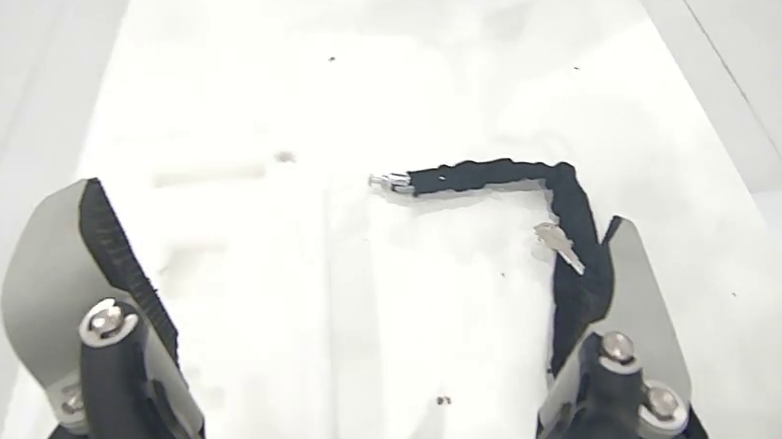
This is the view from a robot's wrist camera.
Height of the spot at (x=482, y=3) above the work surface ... 0.0 centimeters
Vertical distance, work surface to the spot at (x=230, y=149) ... 2.6 centimeters
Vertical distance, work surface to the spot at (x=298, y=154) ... 2.7 centimeters
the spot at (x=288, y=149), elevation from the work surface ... 2.8 centimeters
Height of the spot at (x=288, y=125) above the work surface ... 2.8 centimeters
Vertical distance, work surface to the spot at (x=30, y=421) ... 2.4 centimeters
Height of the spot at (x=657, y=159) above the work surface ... 0.0 centimeters
